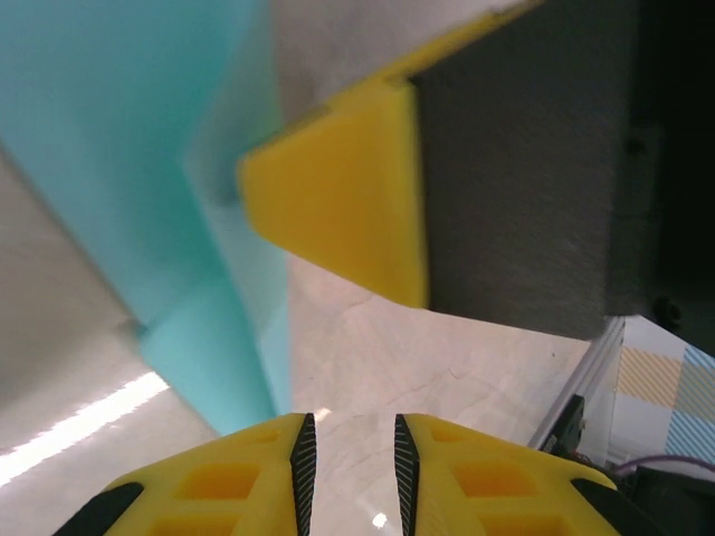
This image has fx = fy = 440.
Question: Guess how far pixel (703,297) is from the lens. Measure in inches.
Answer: 2.9 in

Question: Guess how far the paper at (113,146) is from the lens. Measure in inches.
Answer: 3.9 in

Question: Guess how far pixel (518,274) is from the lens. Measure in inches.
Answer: 2.7 in

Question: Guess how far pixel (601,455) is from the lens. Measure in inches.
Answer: 26.9 in

